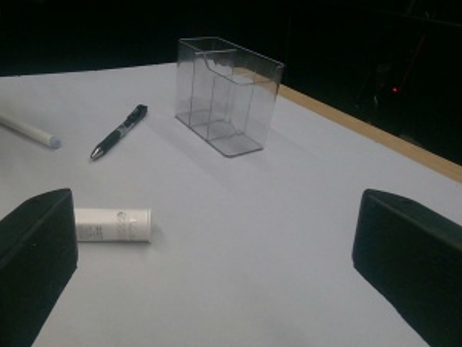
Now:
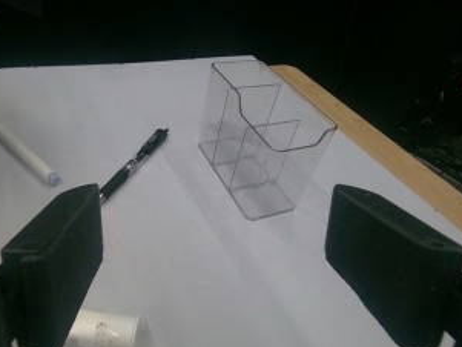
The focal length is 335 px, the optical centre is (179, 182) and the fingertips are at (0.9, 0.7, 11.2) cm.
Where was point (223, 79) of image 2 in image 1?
[190, 49]
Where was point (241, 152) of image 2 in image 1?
[211, 117]
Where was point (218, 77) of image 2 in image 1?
[186, 50]
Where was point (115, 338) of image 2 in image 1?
[135, 222]
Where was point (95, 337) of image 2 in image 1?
[117, 221]
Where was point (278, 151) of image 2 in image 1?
[241, 84]
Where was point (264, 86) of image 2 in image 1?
[225, 52]
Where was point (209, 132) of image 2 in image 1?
[183, 107]
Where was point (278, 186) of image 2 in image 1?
[246, 135]
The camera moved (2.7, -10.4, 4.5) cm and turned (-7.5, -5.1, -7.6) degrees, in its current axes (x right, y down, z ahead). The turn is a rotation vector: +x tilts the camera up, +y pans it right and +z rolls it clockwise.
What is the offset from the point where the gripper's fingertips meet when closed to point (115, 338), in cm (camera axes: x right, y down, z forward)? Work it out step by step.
Same point in image 1: (135, 222)
Lens distortion: small
Without the rotation = (135, 222) rotated by (7.5, 5.1, 7.6) degrees = (163, 174)
Parallax in y = 174 - 338 = -164 px
Pixels from centre = 174 - 182 = -8 px
Depth = (focal length * move down - pixels from centre * move ahead) / parallax = (335 * (-10.4) - (-8) * 4.5) / (-164) = (-3484 - (-36)) / (-164) = -3448 / (-164) = 21.0 cm
Right of the camera = (x - centre x) * depth / focal length = (115 - 179) * 21.0 / 335 = -4.0 cm
Down from the camera = (y - centre y) * depth / focal length = (338 - 182) * 21.0 / 335 = 9.8 cm
Offset = (right, down, depth) - fingertips = (-4.0, 9.8, 21.0) - (0.9, 0.7, 11.2) = (-4.9, 9.1, 9.8) cm
Is that point where the fingertips would close? no
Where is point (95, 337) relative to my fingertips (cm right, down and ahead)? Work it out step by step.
Same point in image 1: (117, 221)
Lens distortion: small
Without the rotation = (117, 221) rotated by (7.5, 5.1, 7.6) degrees = (146, 170)
Parallax in y = 170 - 337 = -167 px
Pixels from centre = 170 - 182 = -12 px
Depth = (focal length * move down - pixels from centre * move ahead) / parallax = (335 * (-10.4) - (-12) * 4.5) / (-167) = (-3484 - (-54)) / (-167) = -3430 / (-167) = 20.5 cm
Right of the camera = (x - centre x) * depth / focal length = (95 - 179) * 20.5 / 335 = -5.1 cm
Down from the camera = (y - centre y) * depth / focal length = (337 - 182) * 20.5 / 335 = 9.5 cm
Offset = (right, down, depth) - fingertips = (-5.1, 9.5, 20.5) - (0.9, 0.7, 11.2) = (-6.0, 8.8, 9.3) cm
Is that point where the fingertips would close? no
